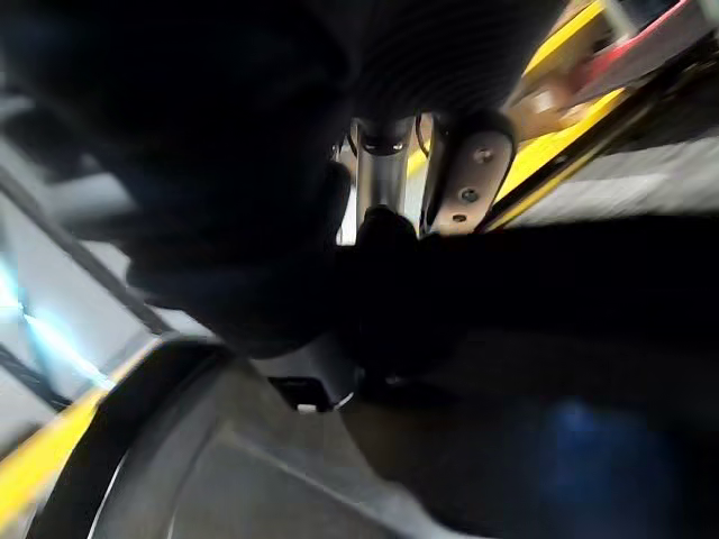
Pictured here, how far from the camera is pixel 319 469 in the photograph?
116 mm

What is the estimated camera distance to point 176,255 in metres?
0.061

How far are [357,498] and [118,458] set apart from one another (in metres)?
0.097

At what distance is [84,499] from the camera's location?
0.133m

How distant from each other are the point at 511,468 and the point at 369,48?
0.098 m

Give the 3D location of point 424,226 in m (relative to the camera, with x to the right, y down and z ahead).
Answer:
(0.022, -0.017, 0.102)

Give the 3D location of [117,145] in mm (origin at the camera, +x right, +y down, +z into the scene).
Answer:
(-31, -18, 45)

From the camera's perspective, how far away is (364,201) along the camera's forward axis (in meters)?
0.115

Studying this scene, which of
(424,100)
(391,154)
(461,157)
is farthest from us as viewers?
(391,154)

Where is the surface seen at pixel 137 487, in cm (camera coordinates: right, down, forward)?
(-8.4, 8.1, 13.3)

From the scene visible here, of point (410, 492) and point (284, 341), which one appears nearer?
point (284, 341)

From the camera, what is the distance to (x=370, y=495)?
0.113 m

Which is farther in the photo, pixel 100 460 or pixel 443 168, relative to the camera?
pixel 100 460

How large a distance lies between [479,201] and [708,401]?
6.1 cm

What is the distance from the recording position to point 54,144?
0.046 meters

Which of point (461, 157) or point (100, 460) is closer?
point (461, 157)

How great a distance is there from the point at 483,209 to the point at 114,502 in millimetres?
173

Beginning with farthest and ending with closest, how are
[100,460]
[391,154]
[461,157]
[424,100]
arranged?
[100,460], [391,154], [461,157], [424,100]

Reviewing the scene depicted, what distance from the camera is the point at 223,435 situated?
12.8 centimetres

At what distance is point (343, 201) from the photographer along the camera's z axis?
0.217ft

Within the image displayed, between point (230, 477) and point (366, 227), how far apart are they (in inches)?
4.17

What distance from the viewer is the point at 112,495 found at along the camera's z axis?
132 mm

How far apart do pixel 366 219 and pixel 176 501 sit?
0.134 metres
